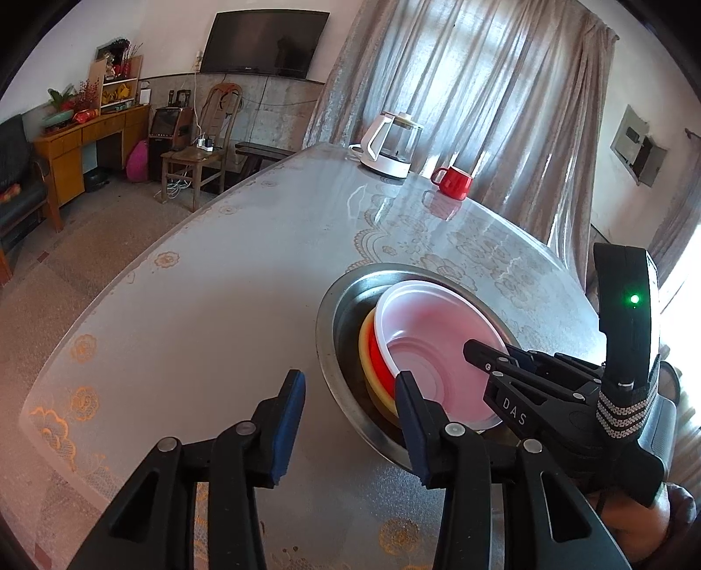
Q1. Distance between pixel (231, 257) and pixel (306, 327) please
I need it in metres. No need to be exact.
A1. 0.11 m

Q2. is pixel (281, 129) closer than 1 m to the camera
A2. nope

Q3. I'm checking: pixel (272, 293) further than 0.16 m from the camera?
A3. yep

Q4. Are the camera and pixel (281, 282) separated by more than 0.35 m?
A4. nope

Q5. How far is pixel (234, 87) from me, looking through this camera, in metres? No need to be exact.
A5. 1.43 m

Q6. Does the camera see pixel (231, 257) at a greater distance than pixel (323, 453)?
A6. yep

